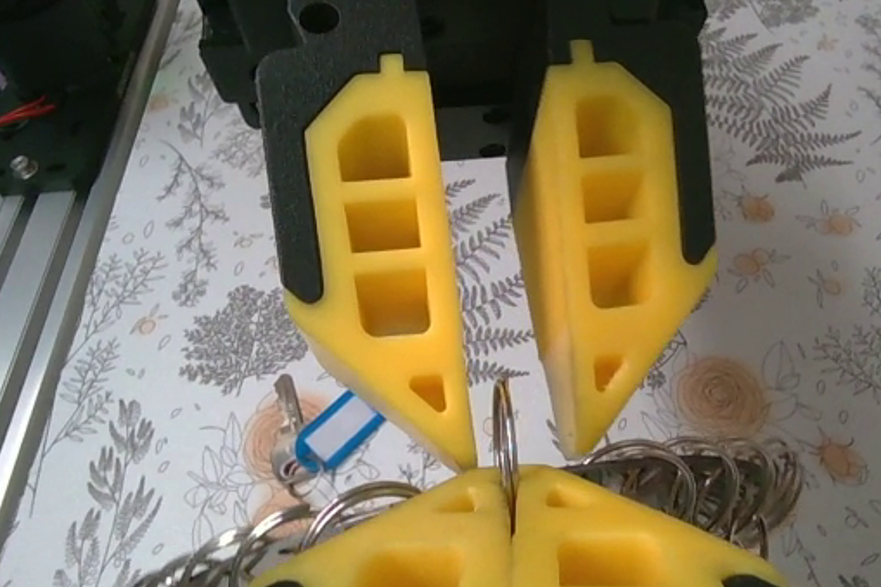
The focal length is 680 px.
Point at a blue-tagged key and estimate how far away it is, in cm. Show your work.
Location: (348, 421)
Edge pixels: (319, 416), (352, 451)
Size in the image = √((352 - 319)² + (451 - 416)²) = 48 px
True size ≈ 2.2 cm
Distance from the camera = focal length · true size / size in the image = 680 · 2.2 / 48 = 31.2 cm
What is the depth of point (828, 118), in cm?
41.2
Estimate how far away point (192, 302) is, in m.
0.344
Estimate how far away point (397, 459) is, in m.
0.293
